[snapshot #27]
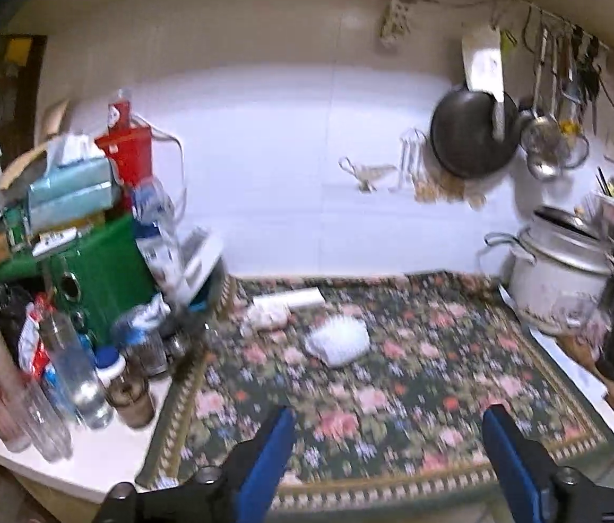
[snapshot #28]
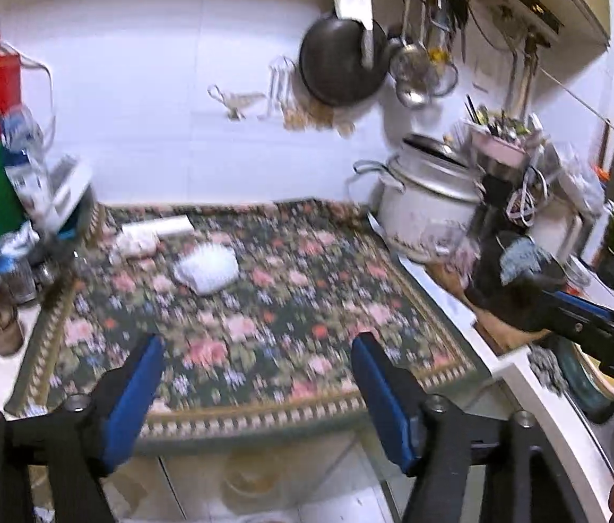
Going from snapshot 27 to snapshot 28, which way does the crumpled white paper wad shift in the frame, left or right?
Left
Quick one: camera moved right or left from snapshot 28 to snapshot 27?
Left
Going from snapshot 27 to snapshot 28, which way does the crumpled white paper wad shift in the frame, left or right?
Left
